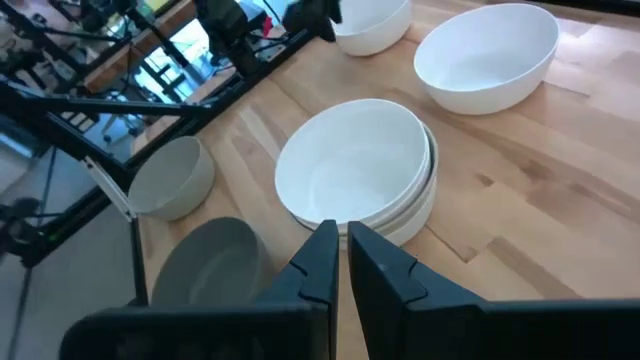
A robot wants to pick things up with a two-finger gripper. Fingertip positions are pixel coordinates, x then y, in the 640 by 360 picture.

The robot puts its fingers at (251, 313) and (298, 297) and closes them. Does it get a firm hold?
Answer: No

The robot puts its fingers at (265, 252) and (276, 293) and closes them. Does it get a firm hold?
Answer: No

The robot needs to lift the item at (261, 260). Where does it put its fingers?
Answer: [[250, 279], [291, 263]]

